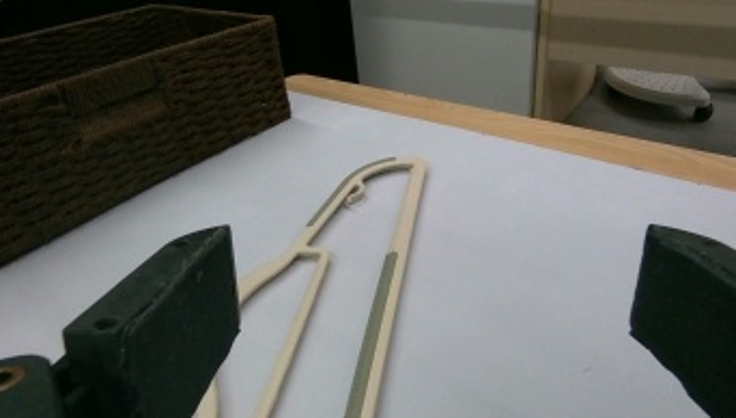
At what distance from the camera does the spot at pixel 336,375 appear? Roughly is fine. around 27 cm
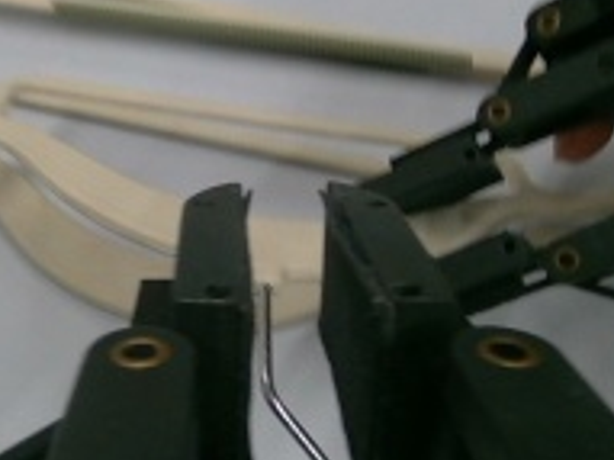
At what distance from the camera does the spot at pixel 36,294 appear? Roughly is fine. around 19 cm
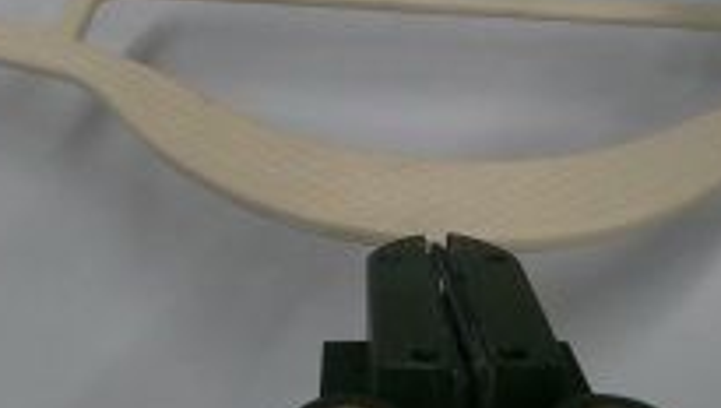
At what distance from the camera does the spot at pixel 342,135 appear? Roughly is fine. around 17 cm
